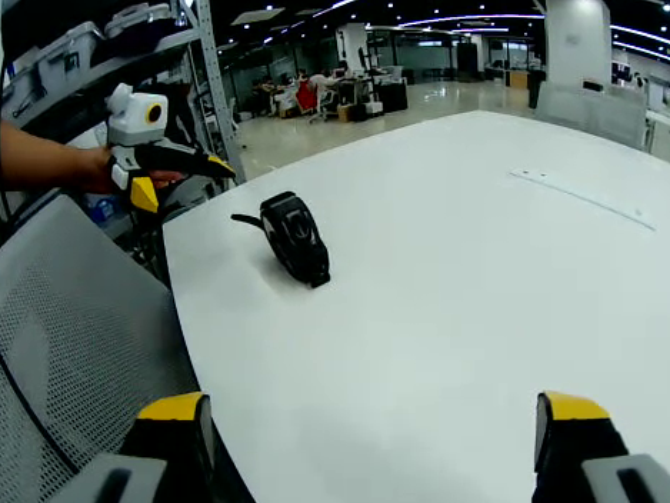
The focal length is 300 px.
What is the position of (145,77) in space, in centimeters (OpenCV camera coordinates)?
(-90.7, -78.7, 101.9)

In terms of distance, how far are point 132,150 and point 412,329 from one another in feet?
1.244

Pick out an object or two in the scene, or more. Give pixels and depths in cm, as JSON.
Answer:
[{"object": "tape measure", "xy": [295, 236], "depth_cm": 31.5}]

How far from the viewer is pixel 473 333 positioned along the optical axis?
0.763 feet

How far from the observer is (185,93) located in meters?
1.004

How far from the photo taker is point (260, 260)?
39.3cm

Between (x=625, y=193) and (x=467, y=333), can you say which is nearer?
(x=467, y=333)

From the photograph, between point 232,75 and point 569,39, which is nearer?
point 569,39

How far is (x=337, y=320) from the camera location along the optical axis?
11.03 inches

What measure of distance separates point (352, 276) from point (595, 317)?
261 millimetres

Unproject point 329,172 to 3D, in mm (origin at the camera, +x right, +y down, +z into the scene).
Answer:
(-14, -166, 622)

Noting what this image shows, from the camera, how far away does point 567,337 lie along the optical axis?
198 millimetres

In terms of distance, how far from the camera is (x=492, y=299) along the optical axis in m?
0.259

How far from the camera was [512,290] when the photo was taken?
0.260m

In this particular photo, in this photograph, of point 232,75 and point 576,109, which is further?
point 232,75

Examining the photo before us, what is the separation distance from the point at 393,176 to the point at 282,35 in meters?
6.410

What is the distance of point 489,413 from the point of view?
0.171 meters

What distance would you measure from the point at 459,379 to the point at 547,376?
0.074 meters
